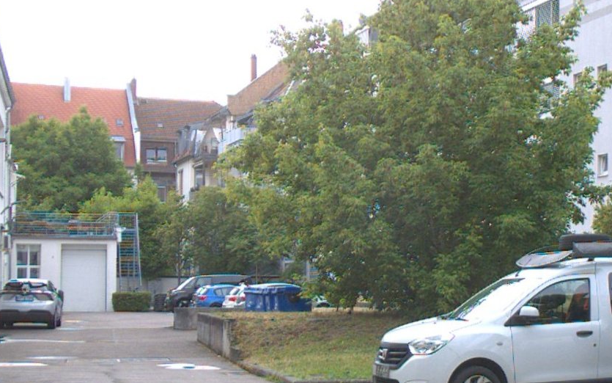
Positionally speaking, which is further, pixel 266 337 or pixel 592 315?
pixel 266 337

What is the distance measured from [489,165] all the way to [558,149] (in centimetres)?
142

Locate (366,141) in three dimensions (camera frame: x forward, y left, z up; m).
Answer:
(24.82, -1.28, 0.99)

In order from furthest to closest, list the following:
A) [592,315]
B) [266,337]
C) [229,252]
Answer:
[229,252] > [266,337] > [592,315]

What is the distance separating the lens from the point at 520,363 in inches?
503

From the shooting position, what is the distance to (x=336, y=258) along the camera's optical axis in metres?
25.0

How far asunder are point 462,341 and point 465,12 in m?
13.9

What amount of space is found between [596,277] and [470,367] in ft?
5.93

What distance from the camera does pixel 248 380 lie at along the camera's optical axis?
20.9 m

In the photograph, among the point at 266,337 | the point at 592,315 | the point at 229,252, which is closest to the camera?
the point at 592,315

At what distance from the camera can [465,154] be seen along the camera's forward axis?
2518 centimetres

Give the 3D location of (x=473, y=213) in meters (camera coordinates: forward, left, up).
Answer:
(24.47, -3.49, -0.42)

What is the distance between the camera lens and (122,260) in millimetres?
72524

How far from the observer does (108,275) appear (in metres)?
66.6

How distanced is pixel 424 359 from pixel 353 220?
14.2 metres

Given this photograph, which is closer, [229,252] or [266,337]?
[266,337]

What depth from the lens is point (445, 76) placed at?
2386 cm

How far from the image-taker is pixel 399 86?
2695 cm

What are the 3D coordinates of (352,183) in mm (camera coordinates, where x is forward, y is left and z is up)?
(24123, -959, 160)

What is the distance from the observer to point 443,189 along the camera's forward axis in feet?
79.1

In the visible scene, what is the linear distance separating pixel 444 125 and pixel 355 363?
5.40 m

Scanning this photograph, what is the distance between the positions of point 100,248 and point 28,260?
3.86 metres

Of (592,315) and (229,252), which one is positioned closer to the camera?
(592,315)
